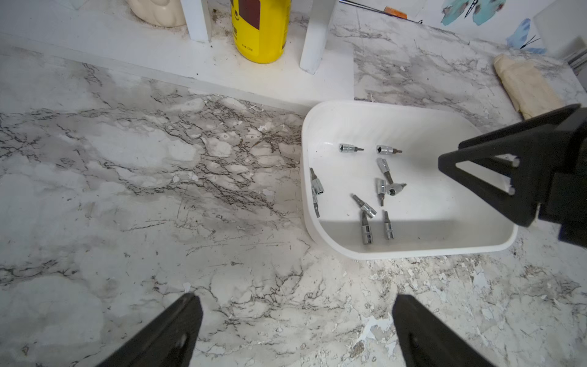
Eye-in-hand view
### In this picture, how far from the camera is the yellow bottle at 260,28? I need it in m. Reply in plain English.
About 0.245 m.

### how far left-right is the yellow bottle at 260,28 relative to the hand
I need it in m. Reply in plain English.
Should be 0.042 m to the left.

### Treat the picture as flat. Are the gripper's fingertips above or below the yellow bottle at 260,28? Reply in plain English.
The gripper's fingertips appear below the yellow bottle at 260,28 in the picture.

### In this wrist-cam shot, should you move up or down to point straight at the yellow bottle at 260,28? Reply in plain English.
I'd say up.

